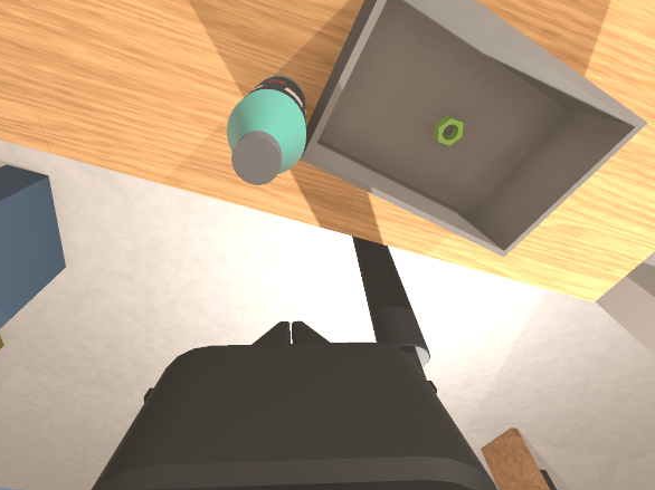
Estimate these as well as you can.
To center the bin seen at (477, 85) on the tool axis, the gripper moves 8 inches to the right and 7 inches up.
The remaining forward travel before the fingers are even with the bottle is 3 inches.
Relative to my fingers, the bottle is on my left.
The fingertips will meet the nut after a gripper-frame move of 7 inches to the right, 5 inches up and 8 inches forward.
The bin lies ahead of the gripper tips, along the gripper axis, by 8 inches.
